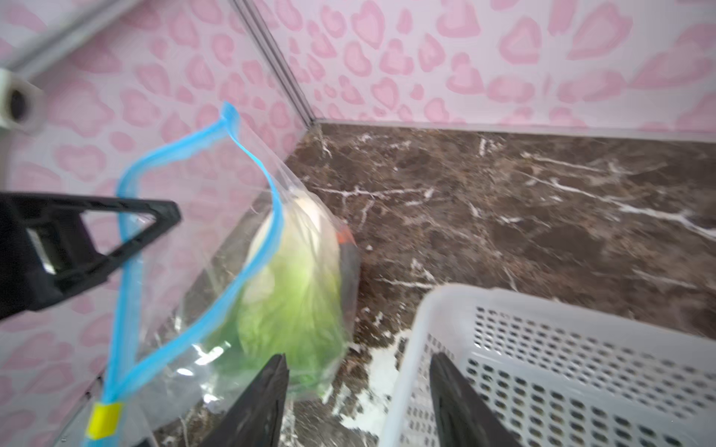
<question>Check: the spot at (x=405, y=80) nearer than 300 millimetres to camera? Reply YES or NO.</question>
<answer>NO</answer>
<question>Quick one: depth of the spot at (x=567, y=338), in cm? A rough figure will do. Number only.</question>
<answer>21</answer>
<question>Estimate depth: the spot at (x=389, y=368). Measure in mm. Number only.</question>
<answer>333</answer>
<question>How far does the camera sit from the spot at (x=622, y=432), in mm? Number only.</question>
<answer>227</answer>
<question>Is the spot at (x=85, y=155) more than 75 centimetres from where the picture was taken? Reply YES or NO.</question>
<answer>NO</answer>
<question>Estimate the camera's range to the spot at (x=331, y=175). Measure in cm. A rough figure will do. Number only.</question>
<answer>59</answer>
